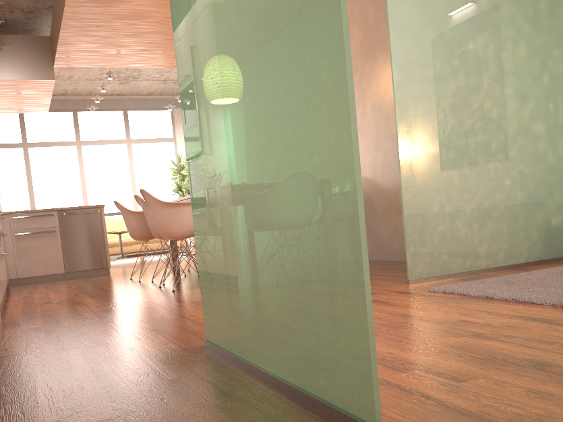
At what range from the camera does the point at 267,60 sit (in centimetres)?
164

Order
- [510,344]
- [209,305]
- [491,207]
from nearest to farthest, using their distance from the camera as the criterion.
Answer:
[510,344] < [209,305] < [491,207]

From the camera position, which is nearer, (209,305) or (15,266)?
(209,305)

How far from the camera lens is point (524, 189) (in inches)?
168

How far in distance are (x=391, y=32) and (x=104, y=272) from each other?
16.6 feet

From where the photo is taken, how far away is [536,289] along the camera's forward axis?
3.02 m

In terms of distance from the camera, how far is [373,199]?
19.6 ft

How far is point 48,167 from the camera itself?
12104mm

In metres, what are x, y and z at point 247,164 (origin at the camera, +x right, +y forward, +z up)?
(-0.10, 1.84, 0.14)

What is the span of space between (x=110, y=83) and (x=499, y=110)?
9084 millimetres

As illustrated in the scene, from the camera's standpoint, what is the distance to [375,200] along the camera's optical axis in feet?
19.5

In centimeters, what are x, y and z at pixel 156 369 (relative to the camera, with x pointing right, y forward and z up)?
(-45, 211, -57)

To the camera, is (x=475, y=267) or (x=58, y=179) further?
(x=58, y=179)

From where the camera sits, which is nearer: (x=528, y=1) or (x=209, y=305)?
(x=209, y=305)

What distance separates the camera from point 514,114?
425cm

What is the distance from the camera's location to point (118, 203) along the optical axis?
614 centimetres

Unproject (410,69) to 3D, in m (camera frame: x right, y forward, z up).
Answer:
(0.83, 3.91, 0.90)

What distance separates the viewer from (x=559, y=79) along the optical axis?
14.5ft

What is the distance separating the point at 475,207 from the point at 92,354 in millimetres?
2728

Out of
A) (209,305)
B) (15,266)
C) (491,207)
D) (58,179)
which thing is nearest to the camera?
(209,305)

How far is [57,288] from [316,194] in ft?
17.6

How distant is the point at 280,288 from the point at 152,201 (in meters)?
3.41

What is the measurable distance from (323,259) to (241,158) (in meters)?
0.58
